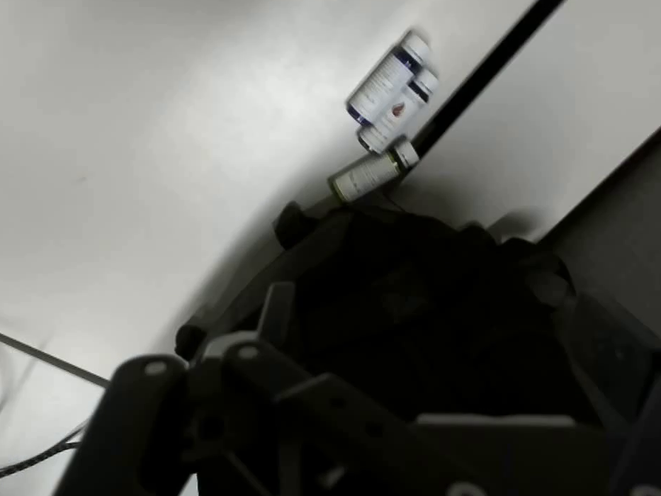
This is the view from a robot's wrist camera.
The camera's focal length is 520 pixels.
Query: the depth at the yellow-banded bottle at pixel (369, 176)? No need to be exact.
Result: About 44 centimeters
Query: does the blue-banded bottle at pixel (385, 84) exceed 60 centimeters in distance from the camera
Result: No
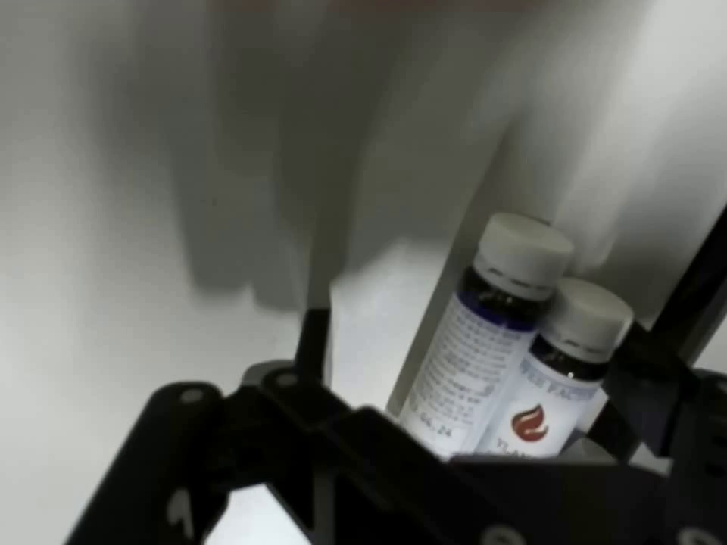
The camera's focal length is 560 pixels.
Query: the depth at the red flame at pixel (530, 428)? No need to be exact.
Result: About 15 centimeters
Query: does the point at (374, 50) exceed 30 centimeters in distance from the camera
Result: No
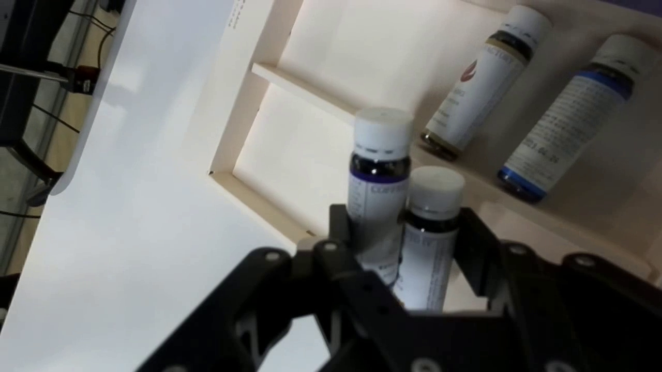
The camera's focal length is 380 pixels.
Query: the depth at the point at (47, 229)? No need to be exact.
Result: About 44 centimeters
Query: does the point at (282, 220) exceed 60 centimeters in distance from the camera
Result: No
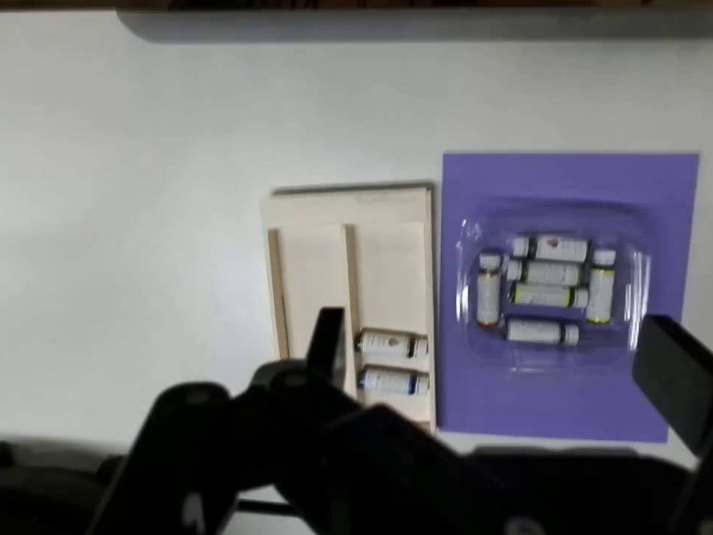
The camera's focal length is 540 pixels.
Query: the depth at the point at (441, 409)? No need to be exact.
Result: About 64 centimeters
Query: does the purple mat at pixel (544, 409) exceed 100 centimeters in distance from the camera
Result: No
